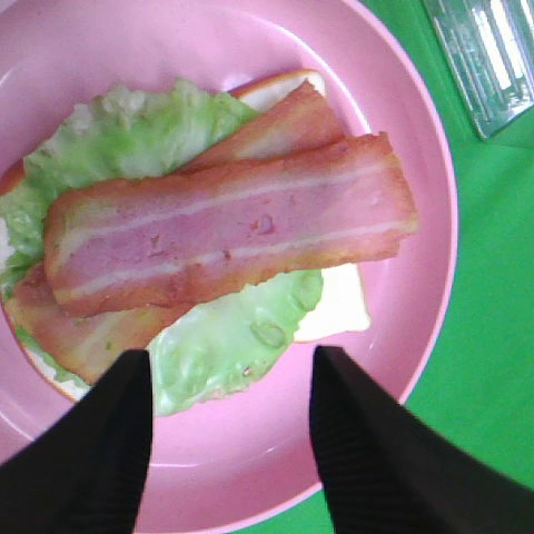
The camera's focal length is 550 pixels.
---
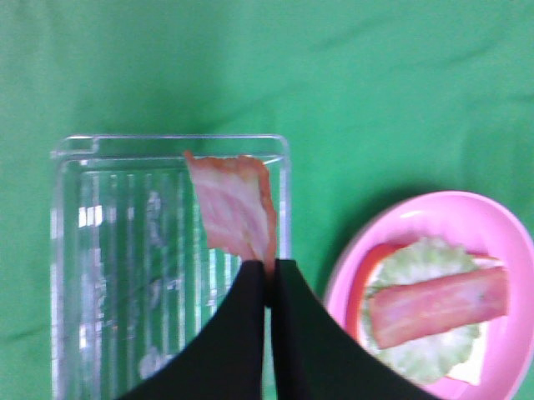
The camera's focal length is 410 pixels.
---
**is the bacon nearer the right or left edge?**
Right.

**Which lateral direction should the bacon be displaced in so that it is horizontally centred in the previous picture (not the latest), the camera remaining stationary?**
Right.

